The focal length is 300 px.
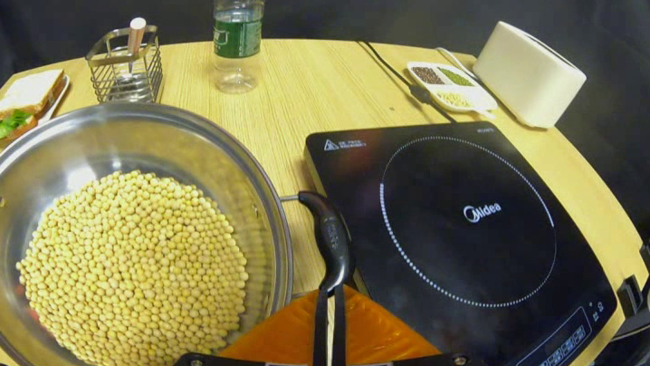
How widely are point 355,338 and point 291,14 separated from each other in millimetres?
636

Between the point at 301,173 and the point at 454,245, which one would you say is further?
the point at 301,173

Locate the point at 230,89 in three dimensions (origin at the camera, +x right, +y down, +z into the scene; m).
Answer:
(-0.126, -0.139, 0.350)

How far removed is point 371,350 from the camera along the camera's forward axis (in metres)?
0.085

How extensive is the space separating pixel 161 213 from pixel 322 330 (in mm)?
177

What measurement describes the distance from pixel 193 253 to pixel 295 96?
269 mm

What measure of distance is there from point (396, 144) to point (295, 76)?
9.29 inches

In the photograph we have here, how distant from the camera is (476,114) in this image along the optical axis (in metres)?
0.413

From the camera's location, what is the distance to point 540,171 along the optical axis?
0.354m

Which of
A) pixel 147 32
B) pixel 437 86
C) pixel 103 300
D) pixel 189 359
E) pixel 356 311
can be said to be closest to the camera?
pixel 189 359

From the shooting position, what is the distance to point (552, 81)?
342 millimetres

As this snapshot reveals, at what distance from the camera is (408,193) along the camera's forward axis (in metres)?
0.223

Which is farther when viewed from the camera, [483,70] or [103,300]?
[483,70]

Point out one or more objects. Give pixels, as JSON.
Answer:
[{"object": "flat black glass induction cooktop", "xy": [467, 240]}]

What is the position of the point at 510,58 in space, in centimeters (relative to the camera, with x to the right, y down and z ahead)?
(34.5, -24.8, 40.6)

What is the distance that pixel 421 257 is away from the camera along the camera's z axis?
0.187m

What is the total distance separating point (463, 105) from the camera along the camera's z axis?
1.309 feet

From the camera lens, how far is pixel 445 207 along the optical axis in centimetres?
21.8
